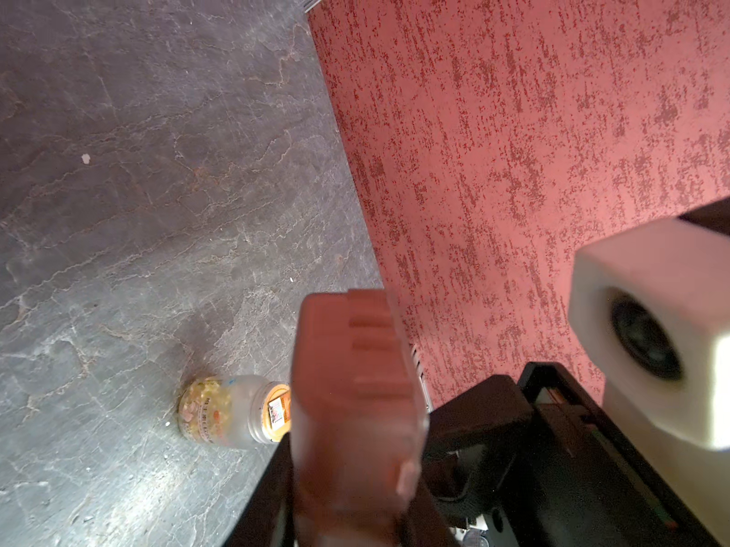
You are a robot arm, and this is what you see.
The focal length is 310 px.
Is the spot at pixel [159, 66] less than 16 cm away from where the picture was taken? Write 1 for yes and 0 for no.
0
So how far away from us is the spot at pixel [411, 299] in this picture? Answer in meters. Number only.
0.721
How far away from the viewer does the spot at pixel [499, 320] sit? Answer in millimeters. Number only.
659
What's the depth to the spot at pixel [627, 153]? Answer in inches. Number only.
20.1
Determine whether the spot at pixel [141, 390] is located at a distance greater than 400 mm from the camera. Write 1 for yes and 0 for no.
0
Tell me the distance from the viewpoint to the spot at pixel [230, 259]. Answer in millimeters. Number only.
318
